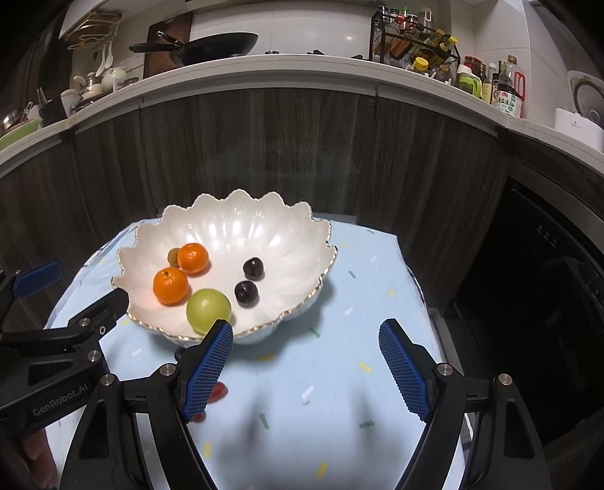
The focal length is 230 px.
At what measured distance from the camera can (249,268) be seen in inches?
11.44

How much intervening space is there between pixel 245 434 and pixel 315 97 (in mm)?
564

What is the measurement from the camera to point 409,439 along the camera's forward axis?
14.6 cm

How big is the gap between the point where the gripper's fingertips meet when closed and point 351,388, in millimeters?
116

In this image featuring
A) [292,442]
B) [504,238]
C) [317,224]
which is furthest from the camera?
[504,238]

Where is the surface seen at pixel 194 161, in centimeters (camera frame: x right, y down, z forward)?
(-28.0, -24.7, 50.3)

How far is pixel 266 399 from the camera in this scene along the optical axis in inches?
7.25

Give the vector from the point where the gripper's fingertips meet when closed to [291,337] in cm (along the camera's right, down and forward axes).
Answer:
(-1.7, 4.8, 11.2)

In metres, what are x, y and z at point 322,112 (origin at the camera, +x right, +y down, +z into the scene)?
(0.036, -0.318, 0.431)

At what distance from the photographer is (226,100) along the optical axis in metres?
0.412

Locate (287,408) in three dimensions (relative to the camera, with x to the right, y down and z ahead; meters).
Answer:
(-0.017, 0.134, 0.178)

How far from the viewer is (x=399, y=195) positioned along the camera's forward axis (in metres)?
0.539

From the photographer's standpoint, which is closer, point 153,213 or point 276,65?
point 276,65

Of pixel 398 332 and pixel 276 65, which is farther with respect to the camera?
pixel 276 65

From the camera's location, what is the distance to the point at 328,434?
6.22 inches

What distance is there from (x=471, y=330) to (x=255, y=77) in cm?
90.3

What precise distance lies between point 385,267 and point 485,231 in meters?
0.467

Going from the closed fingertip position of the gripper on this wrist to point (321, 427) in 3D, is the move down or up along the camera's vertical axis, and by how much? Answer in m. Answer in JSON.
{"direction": "down", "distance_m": 0.109}

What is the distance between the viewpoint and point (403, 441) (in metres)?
0.145

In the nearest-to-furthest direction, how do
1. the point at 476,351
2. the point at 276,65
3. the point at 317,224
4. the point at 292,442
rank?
1. the point at 292,442
2. the point at 317,224
3. the point at 276,65
4. the point at 476,351

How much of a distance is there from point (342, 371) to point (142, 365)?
8.43 inches

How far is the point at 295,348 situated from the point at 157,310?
171 mm

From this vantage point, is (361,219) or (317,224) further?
(361,219)

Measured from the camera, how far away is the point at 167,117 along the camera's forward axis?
1.388 ft

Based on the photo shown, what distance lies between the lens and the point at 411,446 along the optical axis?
139 millimetres

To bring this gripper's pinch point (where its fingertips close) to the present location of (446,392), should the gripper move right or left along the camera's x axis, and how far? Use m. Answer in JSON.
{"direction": "right", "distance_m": 0.045}

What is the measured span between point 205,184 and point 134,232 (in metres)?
0.232
